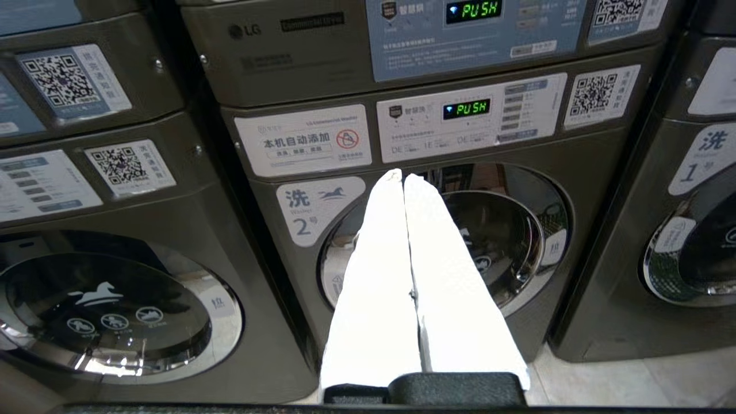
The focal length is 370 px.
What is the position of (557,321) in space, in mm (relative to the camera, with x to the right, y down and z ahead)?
(567, 332, 1127)

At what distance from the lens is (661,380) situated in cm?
111.3

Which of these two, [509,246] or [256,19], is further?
[509,246]

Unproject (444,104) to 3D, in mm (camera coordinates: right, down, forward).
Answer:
(108, -154, 542)

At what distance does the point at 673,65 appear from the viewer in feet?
1.923

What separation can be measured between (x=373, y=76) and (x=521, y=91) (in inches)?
8.62

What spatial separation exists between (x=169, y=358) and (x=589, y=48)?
1.068 meters

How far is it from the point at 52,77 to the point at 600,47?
72.4cm

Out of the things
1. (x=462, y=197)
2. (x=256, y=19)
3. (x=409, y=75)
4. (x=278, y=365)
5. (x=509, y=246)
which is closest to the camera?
(x=256, y=19)

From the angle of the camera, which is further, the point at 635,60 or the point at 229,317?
the point at 229,317

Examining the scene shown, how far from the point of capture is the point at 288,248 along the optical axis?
0.725 meters

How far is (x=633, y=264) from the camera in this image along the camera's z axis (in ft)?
2.768

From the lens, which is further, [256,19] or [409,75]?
[409,75]

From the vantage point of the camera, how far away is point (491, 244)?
78.5cm

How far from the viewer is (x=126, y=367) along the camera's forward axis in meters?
0.913

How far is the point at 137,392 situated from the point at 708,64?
1411 mm

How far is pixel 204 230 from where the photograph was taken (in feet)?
2.219

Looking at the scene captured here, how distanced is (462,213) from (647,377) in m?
0.925

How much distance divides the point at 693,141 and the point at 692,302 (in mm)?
533

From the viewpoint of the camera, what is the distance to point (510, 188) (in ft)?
2.229

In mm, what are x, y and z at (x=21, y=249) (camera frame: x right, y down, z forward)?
(-604, 66, 650)

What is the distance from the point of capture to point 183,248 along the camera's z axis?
2.273 ft

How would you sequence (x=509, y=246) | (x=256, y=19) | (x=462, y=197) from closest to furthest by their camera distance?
(x=256, y=19) < (x=462, y=197) < (x=509, y=246)
